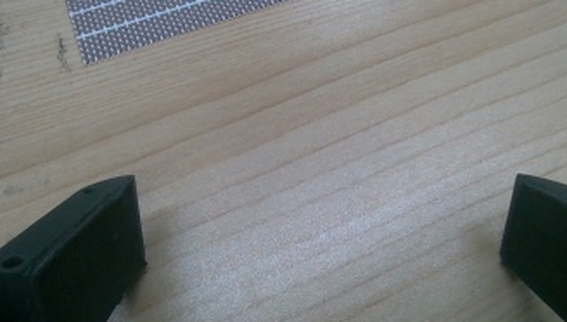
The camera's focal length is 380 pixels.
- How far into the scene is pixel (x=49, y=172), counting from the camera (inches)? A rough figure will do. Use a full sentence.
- The estimated depth of pixel (x=49, y=172) from the camera is 4 in.
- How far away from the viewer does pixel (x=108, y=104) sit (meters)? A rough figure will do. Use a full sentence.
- Seen from the camera, pixel (x=108, y=104) lies at a depth of 0.12 m.
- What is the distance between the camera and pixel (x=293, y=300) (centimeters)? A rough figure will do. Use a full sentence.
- The estimated depth of pixel (x=293, y=300) from the camera is 9 cm.
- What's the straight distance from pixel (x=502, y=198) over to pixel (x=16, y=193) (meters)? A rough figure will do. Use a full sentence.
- Going straight from pixel (x=502, y=198) to pixel (x=16, y=193) covers 0.14 m.
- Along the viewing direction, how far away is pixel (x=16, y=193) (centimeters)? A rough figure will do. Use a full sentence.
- From the lens, pixel (x=16, y=193) is about 11 cm away.
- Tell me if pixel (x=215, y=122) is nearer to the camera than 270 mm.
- yes
